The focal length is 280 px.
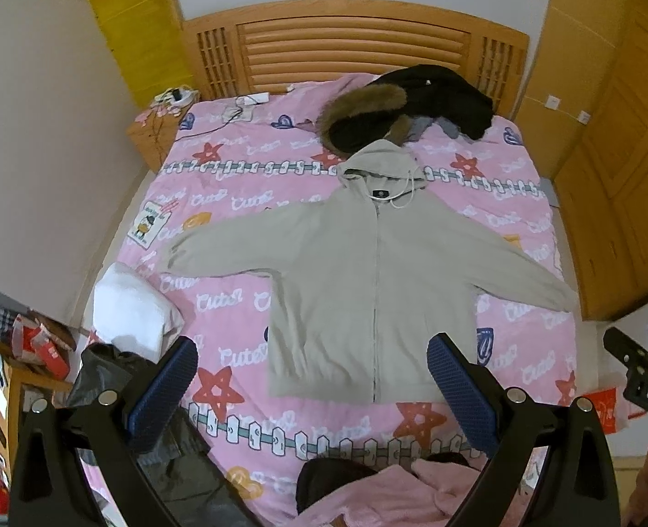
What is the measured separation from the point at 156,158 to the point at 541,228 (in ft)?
6.86

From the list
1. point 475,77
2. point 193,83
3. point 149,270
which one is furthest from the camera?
point 193,83

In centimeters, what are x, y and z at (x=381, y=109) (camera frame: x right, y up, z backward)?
(23.0, 60.0, -98.5)

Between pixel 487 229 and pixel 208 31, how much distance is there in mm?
1630

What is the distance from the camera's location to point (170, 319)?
76.1cm

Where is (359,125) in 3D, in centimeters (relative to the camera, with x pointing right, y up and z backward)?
(14.3, 54.6, -103.1)

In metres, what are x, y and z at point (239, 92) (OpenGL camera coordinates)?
(-0.480, 0.983, -1.374)

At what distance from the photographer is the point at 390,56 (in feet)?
3.57

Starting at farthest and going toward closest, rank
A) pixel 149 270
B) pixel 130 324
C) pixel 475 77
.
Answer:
pixel 475 77 > pixel 149 270 > pixel 130 324

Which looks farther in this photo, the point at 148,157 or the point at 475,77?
the point at 148,157

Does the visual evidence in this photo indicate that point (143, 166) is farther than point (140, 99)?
Yes

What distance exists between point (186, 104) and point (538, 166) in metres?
2.29

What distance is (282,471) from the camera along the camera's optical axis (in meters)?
0.60

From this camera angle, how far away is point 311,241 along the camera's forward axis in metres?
0.92

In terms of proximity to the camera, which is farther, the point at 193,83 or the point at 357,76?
the point at 193,83

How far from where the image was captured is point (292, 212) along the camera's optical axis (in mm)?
979

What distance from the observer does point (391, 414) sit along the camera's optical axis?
0.68 m

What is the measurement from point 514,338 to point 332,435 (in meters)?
0.62

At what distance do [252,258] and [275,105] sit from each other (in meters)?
0.81

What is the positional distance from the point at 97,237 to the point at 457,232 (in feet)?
6.57

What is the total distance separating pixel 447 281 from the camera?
2.717 ft

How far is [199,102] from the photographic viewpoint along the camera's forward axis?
127.8 cm

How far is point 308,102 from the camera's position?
3.581 feet
